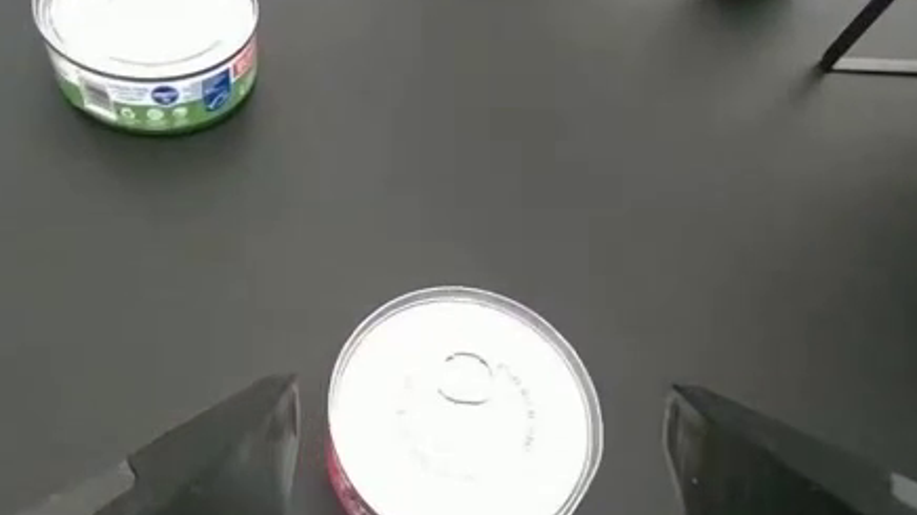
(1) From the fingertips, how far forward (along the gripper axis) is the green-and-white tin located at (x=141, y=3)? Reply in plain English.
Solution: Moving straight along its axis, the tool tip reaches the level of the green-and-white tin located at (x=141, y=3) after 7.9 in.
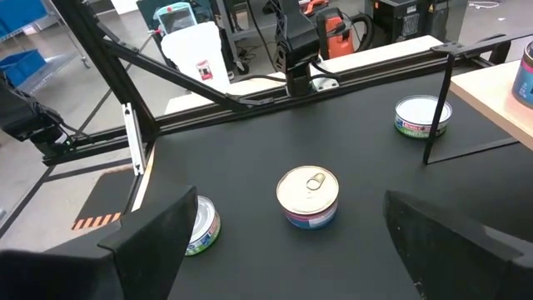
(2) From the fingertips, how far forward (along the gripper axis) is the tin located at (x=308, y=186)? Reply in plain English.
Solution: Moving straight along its axis, the tool tip reaches the level of the tin located at (x=308, y=186) after 9.6 in.
